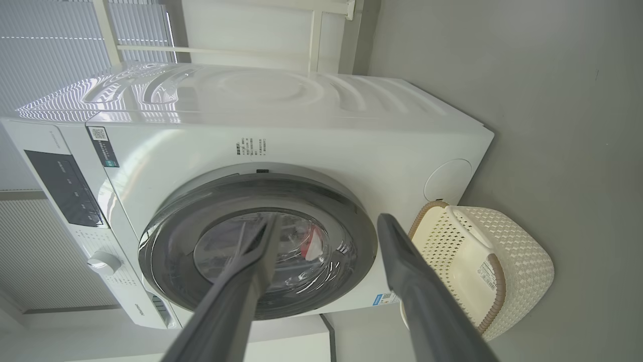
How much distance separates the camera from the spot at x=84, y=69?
89.5 centimetres
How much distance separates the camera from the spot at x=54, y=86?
91.2 centimetres
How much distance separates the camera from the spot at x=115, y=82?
46.7 centimetres
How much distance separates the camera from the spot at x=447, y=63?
58.4 centimetres
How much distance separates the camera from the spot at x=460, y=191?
50.2 centimetres
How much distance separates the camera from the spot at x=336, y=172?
42.9 centimetres
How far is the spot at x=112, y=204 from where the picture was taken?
40.2 centimetres
